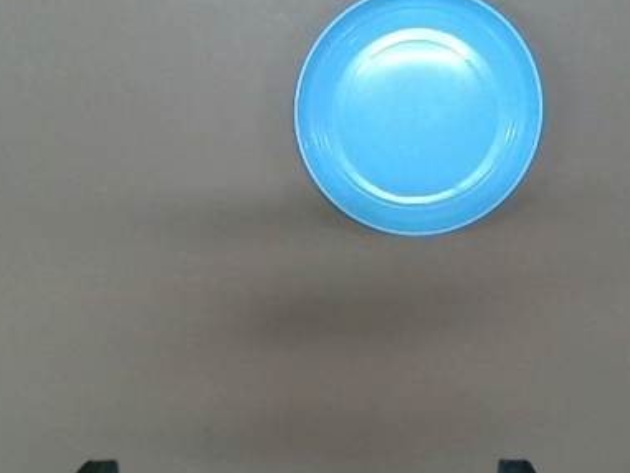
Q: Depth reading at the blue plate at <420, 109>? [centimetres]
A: approx. 52.3 centimeters
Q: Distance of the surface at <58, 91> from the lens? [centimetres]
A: approx. 54.8 centimeters
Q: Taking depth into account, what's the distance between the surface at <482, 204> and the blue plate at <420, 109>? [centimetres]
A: approx. 9.3 centimeters
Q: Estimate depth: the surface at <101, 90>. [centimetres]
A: approx. 54.5 centimeters
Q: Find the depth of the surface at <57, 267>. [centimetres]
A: approx. 58.6 centimeters
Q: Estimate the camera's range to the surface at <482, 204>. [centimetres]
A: approx. 52.3 centimeters
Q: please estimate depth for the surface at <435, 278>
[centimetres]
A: approx. 56.3 centimeters
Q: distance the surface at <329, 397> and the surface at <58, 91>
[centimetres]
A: approx. 35.9 centimeters
